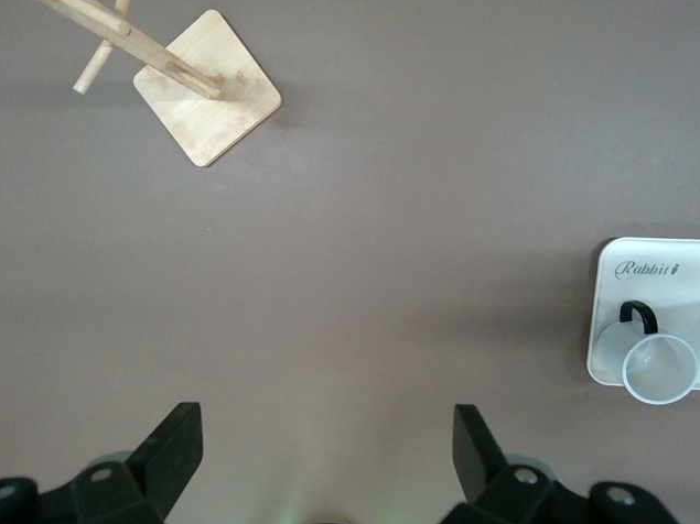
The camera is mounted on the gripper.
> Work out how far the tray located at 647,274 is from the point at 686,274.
0.053 meters
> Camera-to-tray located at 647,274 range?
0.605 meters
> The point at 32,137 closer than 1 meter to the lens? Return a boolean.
true
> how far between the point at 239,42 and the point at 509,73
0.379 meters
